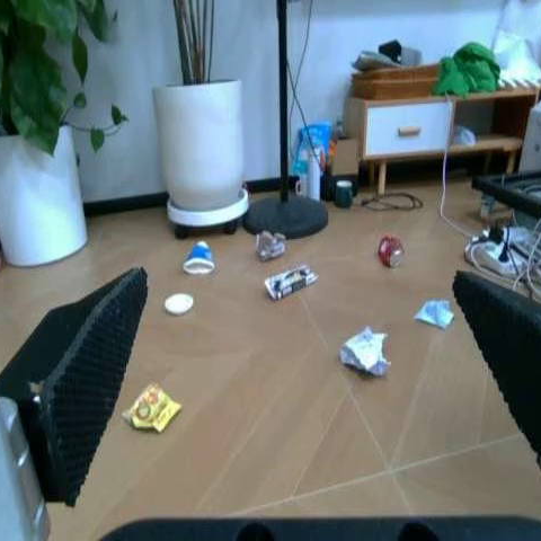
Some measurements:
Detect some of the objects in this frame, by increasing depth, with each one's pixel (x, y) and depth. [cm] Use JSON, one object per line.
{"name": "yellow snack wrapper", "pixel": [153, 408], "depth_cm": 85.6}
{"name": "crumpled candy bar wrapper", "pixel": [363, 351], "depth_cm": 91.5}
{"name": "light blue paper scrap", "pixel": [438, 313], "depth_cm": 107.7}
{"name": "white round lid", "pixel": [178, 303], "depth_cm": 120.2}
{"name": "crumpled candy bar wrapper", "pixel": [280, 285], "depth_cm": 124.0}
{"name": "red crushed can", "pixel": [390, 248], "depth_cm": 136.7}
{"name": "white plant pot", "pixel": [201, 130], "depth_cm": 149.3}
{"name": "green cloth", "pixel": [473, 68], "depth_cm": 190.9}

